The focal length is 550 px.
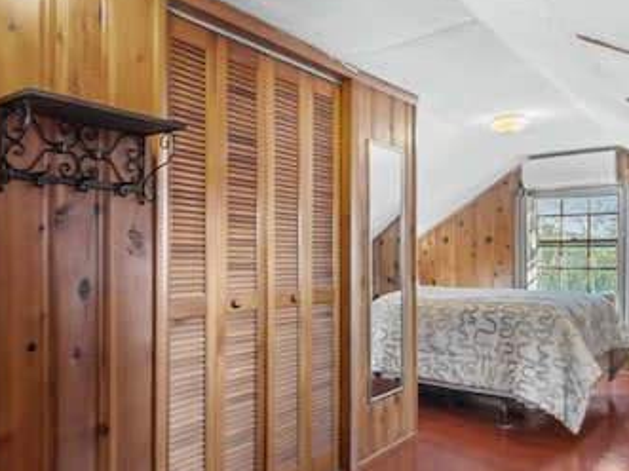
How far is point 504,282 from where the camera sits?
20.8 ft

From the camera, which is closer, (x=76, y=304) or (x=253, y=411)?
(x=76, y=304)

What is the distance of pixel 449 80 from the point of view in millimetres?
3388

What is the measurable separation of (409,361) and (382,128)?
1429mm

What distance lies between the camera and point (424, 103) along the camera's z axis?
3.91 meters

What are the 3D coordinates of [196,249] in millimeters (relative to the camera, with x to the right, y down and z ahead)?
(-463, 56, 2108)

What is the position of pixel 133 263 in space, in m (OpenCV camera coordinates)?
(-0.61, 0.09, 1.79)

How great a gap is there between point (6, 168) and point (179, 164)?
27.4 inches

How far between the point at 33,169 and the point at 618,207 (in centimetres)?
577

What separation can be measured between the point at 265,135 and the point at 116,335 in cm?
113

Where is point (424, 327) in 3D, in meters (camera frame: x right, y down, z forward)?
(0.80, 0.69, 4.22)

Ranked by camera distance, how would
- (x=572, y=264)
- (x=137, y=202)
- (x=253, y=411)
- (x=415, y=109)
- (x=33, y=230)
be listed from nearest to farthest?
(x=33, y=230), (x=137, y=202), (x=253, y=411), (x=415, y=109), (x=572, y=264)

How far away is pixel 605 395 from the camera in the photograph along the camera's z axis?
496 centimetres

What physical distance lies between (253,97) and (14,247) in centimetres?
126

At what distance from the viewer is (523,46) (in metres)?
2.75

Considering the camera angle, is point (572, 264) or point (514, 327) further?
point (572, 264)

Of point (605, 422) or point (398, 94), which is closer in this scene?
point (398, 94)

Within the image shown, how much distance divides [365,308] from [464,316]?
4.30ft

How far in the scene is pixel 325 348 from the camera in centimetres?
284

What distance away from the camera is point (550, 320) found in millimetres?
3812

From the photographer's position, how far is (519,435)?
3.79 m

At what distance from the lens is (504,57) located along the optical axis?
10.1 ft

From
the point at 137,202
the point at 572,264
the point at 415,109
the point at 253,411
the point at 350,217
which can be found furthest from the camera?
the point at 572,264
